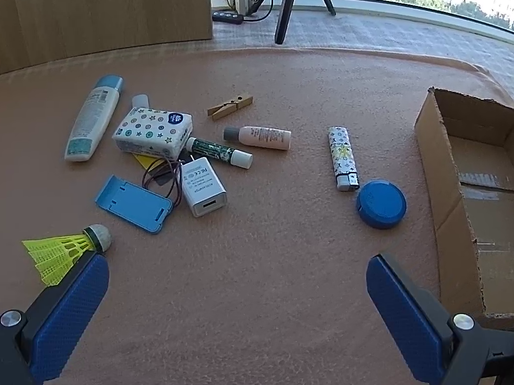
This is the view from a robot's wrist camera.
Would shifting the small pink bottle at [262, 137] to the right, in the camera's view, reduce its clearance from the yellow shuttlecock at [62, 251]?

no

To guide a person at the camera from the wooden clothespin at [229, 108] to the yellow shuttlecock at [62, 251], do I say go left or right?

left

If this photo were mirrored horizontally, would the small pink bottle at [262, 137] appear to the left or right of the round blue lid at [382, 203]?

right

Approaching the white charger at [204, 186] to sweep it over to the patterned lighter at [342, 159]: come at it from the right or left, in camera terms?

left

